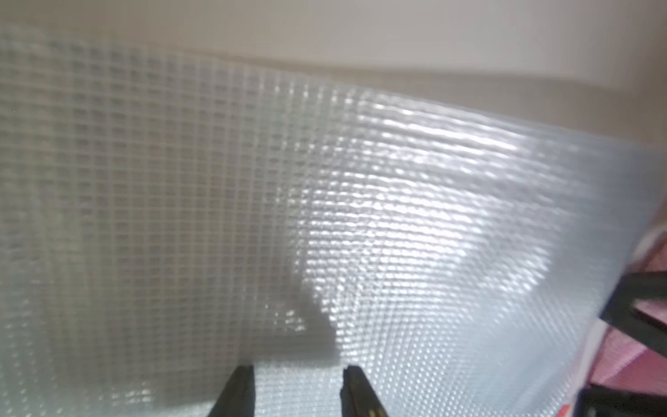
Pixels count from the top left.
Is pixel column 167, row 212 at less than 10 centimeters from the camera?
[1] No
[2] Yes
[2]
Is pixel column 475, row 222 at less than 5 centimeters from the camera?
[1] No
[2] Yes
[1]
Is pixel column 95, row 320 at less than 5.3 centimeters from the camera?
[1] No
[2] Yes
[1]
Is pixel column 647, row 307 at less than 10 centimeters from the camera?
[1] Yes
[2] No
[2]
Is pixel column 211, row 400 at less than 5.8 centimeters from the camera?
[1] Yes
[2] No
[2]
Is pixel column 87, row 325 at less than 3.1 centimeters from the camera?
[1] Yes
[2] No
[2]
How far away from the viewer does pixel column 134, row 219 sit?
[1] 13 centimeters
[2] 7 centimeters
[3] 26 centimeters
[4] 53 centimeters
[2]
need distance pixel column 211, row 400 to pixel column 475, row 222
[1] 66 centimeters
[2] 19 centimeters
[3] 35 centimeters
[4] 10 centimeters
[4]
